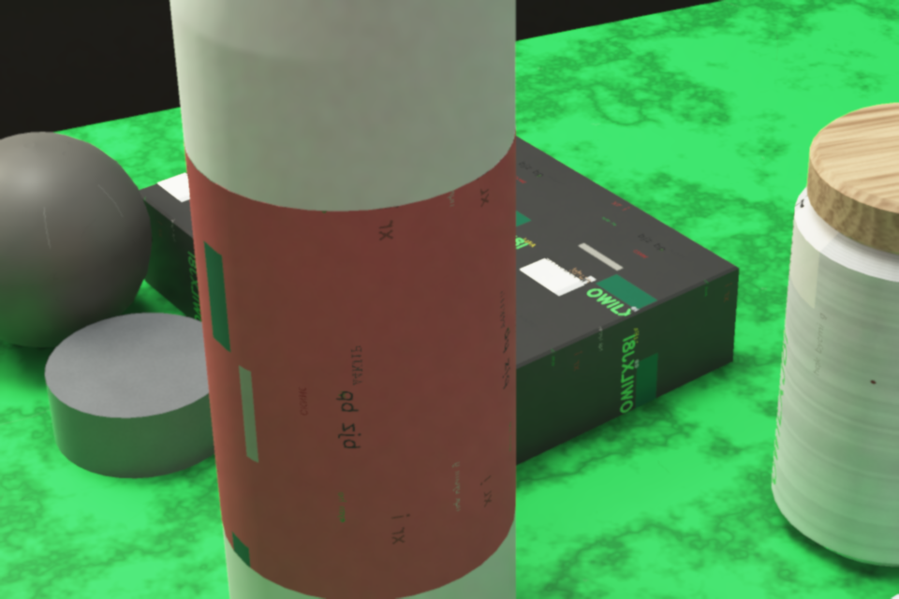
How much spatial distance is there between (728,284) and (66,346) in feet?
0.669

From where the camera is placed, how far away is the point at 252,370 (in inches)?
18.50

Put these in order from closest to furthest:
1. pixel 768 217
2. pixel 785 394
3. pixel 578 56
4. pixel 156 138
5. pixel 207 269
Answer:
pixel 207 269, pixel 785 394, pixel 768 217, pixel 156 138, pixel 578 56

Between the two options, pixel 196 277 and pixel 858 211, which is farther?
pixel 196 277

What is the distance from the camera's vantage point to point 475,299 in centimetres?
46.5

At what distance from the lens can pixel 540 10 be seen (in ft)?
3.380

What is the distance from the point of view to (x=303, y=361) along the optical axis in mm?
461

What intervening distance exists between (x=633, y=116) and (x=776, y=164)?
0.064m

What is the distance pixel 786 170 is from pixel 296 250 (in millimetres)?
349

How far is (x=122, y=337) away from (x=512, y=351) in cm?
17.8

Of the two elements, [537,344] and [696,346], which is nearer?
[537,344]

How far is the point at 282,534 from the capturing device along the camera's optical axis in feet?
1.616

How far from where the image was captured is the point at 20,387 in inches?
25.44

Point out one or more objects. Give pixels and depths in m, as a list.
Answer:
- ball [66, 238]: 0.623 m

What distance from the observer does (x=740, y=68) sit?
82.5cm

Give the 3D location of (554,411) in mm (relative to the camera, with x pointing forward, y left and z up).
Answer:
(606, -31, -33)

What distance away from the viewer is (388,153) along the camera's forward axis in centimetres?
43.2

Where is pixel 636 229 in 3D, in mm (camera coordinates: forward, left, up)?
(650, -59, 22)
